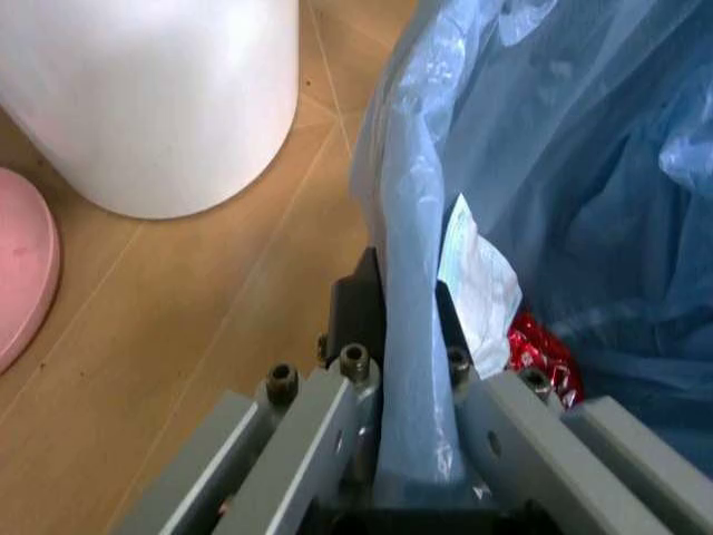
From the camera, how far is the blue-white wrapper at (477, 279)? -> approx. 182 millimetres
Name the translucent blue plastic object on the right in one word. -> Bag
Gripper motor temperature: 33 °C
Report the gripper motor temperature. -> The gripper motor temperature is 33 °C.
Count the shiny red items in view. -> There is one shiny red item in view.
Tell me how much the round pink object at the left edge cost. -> I can't tell what the round pink object cost from a photo.
